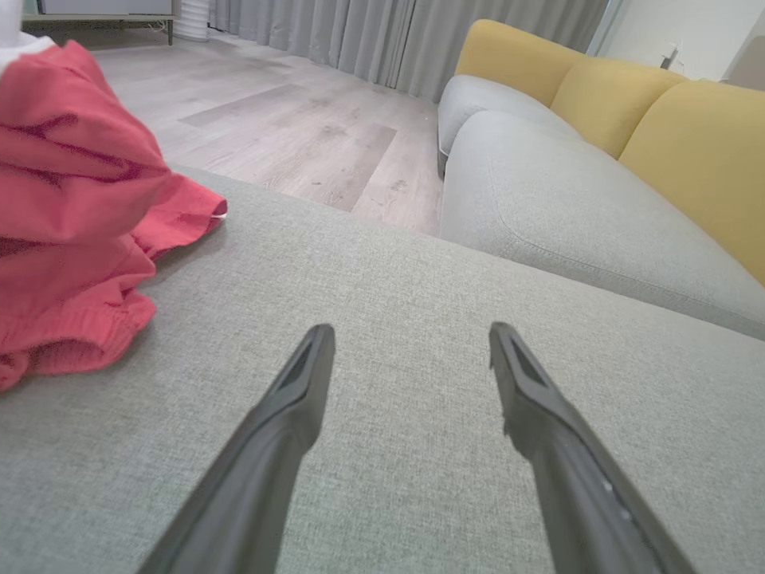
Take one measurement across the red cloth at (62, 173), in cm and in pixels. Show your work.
Real size ~ 12.4 cm
Edge pixels: (62, 49), (62, 372)
Size in pixels = 372 - 49 = 323 px
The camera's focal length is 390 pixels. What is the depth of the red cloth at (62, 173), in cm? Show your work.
Distance = focal length * real size / size in pixels = 390 * 12.4 / 323 = 15.0 cm
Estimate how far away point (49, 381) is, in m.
0.156
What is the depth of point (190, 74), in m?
1.883
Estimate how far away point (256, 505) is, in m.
0.061
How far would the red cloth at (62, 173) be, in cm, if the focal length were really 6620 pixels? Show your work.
Distance = focal length * real size / size in pixels = 6620 * 12.4 / 323 = 254.1 cm
